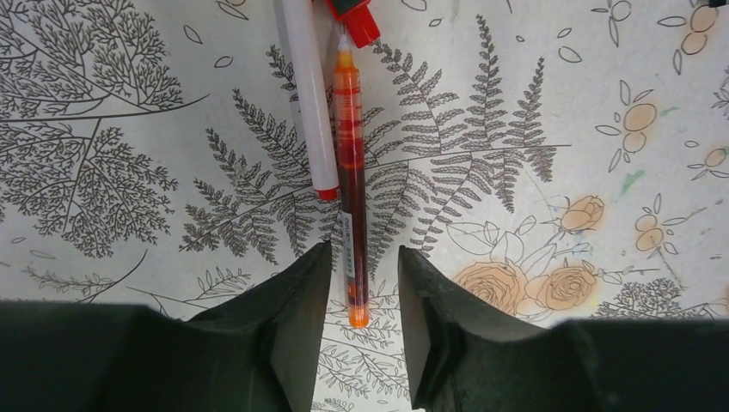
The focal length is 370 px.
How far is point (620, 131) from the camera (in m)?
0.146
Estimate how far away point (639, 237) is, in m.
0.168
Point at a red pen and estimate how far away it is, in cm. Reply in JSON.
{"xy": [347, 102], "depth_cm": 12.5}
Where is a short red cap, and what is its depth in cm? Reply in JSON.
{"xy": [327, 195], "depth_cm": 13.9}
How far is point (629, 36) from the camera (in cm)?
13.1
